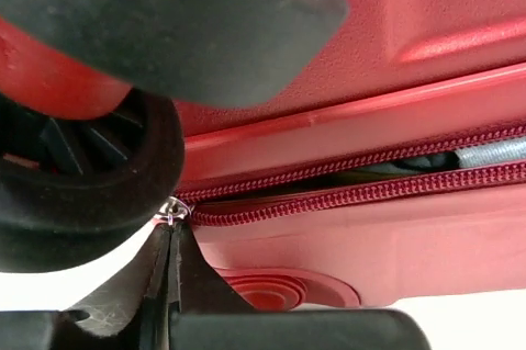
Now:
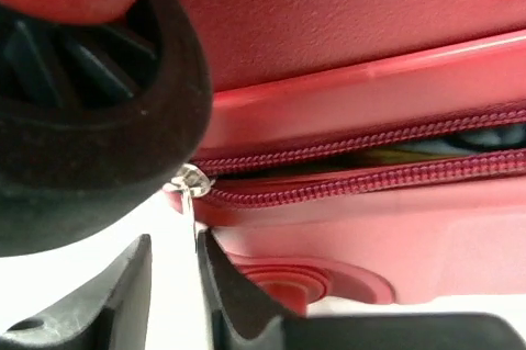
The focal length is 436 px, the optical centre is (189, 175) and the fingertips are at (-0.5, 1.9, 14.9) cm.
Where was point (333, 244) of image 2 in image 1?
[301, 255]
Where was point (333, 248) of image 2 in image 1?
[302, 259]
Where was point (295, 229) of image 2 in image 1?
[268, 244]
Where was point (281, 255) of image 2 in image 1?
[258, 266]
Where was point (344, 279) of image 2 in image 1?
[315, 286]
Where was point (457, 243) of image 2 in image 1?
[403, 250]
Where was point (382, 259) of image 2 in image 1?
[345, 267]
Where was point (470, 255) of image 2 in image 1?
[416, 260]
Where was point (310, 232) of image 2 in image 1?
[281, 245]
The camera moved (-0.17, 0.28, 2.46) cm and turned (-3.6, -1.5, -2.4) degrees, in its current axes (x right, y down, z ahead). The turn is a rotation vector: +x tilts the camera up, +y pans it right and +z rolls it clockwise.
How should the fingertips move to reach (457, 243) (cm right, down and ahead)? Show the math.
Same point in image 1: (403, 250)
Lens distortion: small
Corrected for the turn = (403, 250) rotated by (3.6, 1.5, 2.4) degrees = (412, 232)
Disparity in x = 412 − 457 = -45 px
Pixels from centre = 412 − 189 = 223 px
Depth = (focal length × move right − pixels from centre × move ahead) ÷ disparity = (436 × (-0.17) − 223 × 2.46) ÷ (-45) = (-74.12 − 548.58) ÷ (-45) = -622.7 ÷ (-45) = 13.8 cm
Right of the camera = (x − centre x) × depth ÷ focal length = (457 − 189) × 13.8 ÷ 436 = 8.5 cm
Down from the camera = (y − centre y) × depth ÷ focal length = (243 − 175) × 13.8 ÷ 436 = 2.2 cm
Offset = (right, down, depth) − fingertips = (8.5, 2.2, 13.8) − (-0.5, 1.9, 14.9) = (9.0, 0.3, -1.1) cm
Would the fingertips close on that exact spot? no
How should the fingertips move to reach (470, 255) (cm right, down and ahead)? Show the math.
Same point in image 1: (416, 260)
Lens distortion: small
Corrected for the turn = (416, 260) rotated by (3.6, 1.5, 2.4) degrees = (425, 243)
Disparity in x = 425 − 470 = -45 px
Pixels from centre = 425 − 189 = 236 px
Depth = (focal length × move right − pixels from centre × move ahead) ÷ disparity = (436 × (-0.17) − 236 × 2.46) ÷ (-45) = (-74.12 − 580.56) ÷ (-45) = -654.68 ÷ (-45) = 14.5 cm
Right of the camera = (x − centre x) × depth ÷ focal length = (470 − 189) × 14.5 ÷ 436 = 9.3 cm
Down from the camera = (y − centre y) × depth ÷ focal length = (255 − 175) × 14.5 ÷ 436 = 2.7 cm
Offset = (right, down, depth) − fingertips = (9.3, 2.7, 14.5) − (-0.5, 1.9, 14.9) = (9.8, 0.8, -0.4) cm
Would the fingertips close on that exact spot? no
